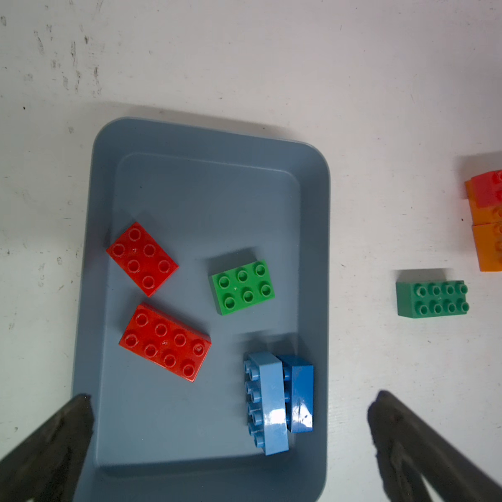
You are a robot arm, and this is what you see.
<question>From the light blue brick near (x=262, y=364), is the gripper toward the left or right edge of the image?</question>
<answer>left</answer>
<question>Along the gripper's pointing axis, does a displacement of 0.05 m leave the fingertips short of the plane level with the light blue brick near (x=262, y=364)? (yes/no)</question>
<answer>yes</answer>
<question>Which is farther from the fingertips of the gripper in this image, the bright green brick near (x=242, y=286) or the grey-blue tray near (x=228, y=195)?</question>
<answer>the grey-blue tray</answer>
<question>As seen in the frame, should the light blue brick near (x=262, y=364) be carried up or down to reach the bright green brick near (x=242, y=286)?</question>
<answer>up</answer>
